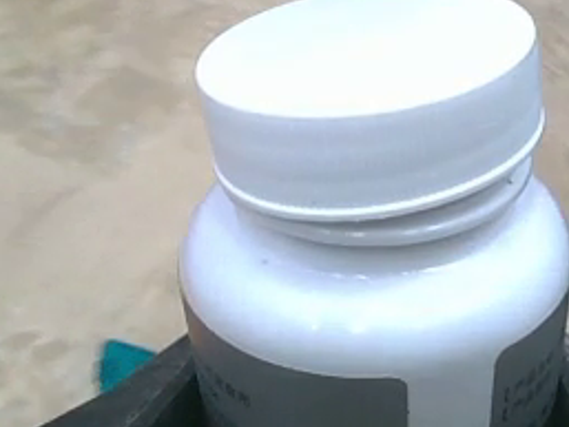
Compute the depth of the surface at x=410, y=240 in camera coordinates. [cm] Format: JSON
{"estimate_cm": 8.8}
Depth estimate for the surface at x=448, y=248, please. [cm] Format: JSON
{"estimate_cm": 9.2}
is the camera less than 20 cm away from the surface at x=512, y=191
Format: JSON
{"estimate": true}
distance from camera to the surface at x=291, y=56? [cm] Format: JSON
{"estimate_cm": 9.7}
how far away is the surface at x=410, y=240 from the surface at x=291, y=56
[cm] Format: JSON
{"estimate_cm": 2.5}
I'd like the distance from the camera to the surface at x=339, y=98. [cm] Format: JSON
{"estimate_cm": 8.5}
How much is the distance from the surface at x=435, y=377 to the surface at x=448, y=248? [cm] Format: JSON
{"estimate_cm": 1.4}
